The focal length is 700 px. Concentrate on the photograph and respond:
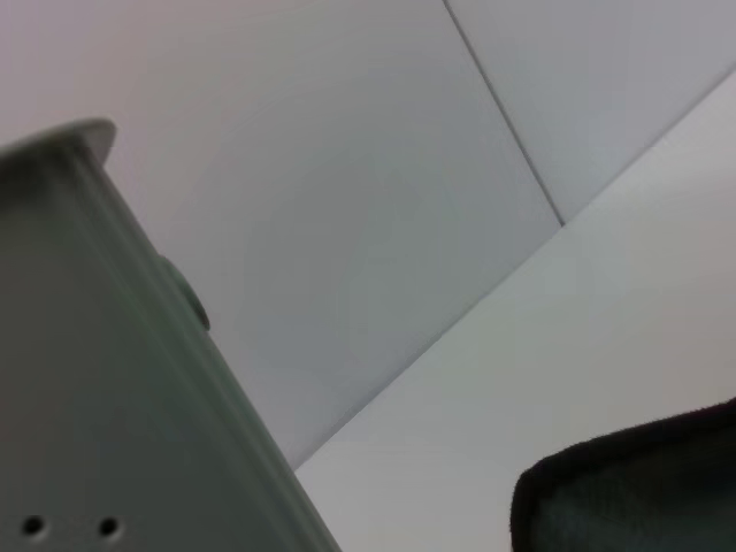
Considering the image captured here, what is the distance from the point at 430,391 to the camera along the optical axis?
1.561ft

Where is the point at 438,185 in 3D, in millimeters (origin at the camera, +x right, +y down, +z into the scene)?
(56, -67, 503)

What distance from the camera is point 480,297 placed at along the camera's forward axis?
1.762 ft

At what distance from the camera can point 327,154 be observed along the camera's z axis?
1.497 ft

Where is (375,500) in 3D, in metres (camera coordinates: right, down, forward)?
(0.009, 0.128, 0.406)

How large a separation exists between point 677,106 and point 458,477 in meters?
0.413

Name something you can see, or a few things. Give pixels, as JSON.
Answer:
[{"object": "box wall", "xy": [104, 380]}]

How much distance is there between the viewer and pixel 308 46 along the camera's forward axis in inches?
17.31

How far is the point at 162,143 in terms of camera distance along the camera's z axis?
1.327 feet

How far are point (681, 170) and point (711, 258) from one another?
153 millimetres

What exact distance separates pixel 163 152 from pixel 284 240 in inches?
3.69

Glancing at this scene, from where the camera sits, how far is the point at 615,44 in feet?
1.877

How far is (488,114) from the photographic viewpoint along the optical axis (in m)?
0.517

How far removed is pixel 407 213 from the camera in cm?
49.3

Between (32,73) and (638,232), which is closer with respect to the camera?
(32,73)

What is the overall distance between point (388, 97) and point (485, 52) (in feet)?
0.283
